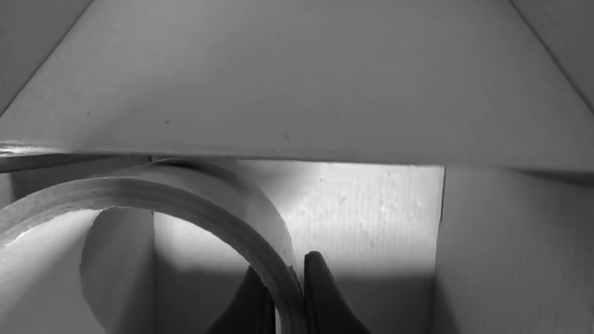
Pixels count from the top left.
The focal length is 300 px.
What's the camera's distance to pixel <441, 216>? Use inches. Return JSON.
{"value_in": 7.5}

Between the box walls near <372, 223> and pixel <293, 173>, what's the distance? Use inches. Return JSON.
{"value_in": 2.3}

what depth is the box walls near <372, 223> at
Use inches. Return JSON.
{"value_in": 7.5}

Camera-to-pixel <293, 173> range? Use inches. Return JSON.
{"value_in": 7.3}

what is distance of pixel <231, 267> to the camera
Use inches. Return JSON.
{"value_in": 7.8}

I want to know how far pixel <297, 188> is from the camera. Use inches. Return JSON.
{"value_in": 7.4}

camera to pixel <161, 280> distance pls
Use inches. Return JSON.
{"value_in": 7.9}

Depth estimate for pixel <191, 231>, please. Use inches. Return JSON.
{"value_in": 7.6}

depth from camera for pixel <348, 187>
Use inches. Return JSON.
{"value_in": 7.4}

